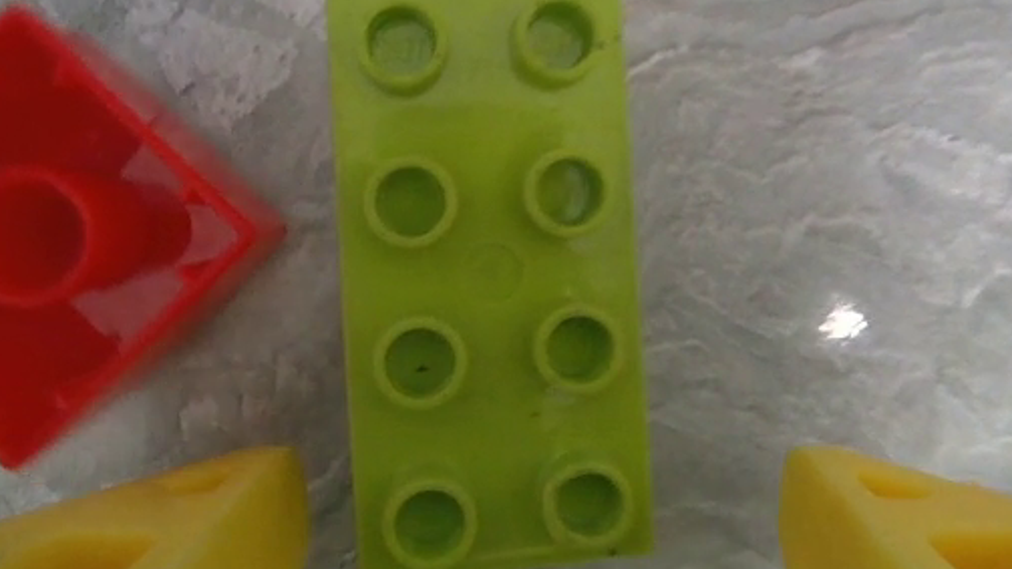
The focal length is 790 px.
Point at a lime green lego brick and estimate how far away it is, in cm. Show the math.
Location: (495, 389)
Endpoints: (345, 283), (635, 266)
Apparent size = sqrt((635 - 345)**2 + (283 - 266)**2) = 290 px
Real size ~ 3.0 cm
Distance = focal length * real size / apparent size = 790 * 3.0 / 290 = 8.2 cm
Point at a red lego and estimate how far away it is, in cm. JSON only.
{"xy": [63, 228], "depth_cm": 8.1}
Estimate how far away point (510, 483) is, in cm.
8.3
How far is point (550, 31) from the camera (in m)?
0.08
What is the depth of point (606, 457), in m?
0.08
